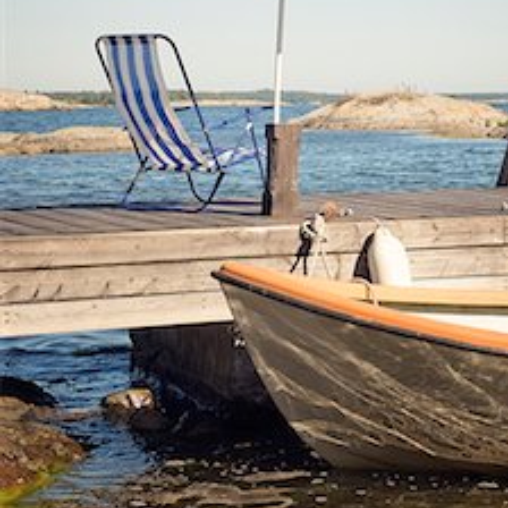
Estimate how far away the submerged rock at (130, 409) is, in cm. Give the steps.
Edge pixels: (102, 409), (162, 409)
Actual span ≈ 33.8 cm
Span in the image = 162 - 102 = 60 px
Focal length ≈ 1520 px
Distance from the camera = focal length · actual span / span in the image = 1520 · 33.8 / 60 = 856.3 cm
